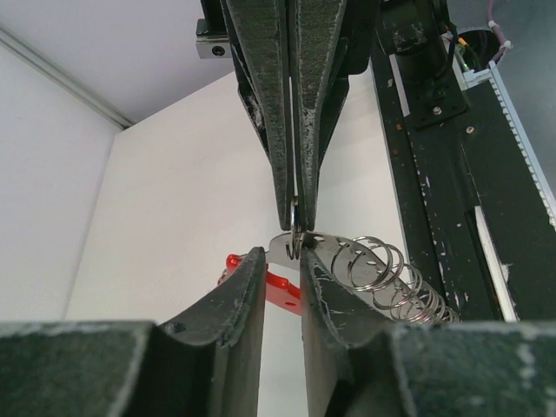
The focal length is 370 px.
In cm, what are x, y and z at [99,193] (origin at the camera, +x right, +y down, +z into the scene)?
(-44.1, -3.7, 92.8)

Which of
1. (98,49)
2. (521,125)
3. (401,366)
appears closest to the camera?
(401,366)

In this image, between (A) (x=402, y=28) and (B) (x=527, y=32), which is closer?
(A) (x=402, y=28)

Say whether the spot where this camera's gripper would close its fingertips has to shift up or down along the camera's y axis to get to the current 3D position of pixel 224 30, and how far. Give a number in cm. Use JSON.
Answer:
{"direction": "up", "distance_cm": 9.8}

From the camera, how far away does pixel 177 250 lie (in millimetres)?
680

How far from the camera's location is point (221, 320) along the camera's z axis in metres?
0.079

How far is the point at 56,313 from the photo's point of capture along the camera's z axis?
30.27 inches

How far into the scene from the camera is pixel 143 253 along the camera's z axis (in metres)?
0.731

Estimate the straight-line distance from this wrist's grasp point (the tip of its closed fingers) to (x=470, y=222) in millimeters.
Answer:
348

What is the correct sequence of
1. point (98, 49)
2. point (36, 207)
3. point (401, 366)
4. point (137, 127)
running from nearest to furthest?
point (401, 366) < point (36, 207) < point (98, 49) < point (137, 127)

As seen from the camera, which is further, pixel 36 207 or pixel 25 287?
pixel 36 207

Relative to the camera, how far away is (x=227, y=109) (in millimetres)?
790

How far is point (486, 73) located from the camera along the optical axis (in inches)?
19.29

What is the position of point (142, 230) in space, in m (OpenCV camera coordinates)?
(-0.277, 0.045, 0.765)

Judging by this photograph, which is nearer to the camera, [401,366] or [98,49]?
[401,366]

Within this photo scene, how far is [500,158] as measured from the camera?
0.431 meters

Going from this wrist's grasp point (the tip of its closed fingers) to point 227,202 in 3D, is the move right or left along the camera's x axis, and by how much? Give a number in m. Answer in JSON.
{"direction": "left", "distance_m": 0.092}

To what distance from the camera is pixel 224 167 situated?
2.337 feet

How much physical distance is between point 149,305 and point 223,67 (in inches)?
22.87

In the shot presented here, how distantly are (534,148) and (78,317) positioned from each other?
0.823 m

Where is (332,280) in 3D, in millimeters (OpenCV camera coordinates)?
(16, 21, 107)

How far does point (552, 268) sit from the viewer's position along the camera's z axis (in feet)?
1.174

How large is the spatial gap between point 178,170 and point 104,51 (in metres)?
0.352

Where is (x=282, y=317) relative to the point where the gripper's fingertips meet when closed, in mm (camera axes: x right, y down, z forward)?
(5, 129, 355)

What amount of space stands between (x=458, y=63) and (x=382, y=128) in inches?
5.33
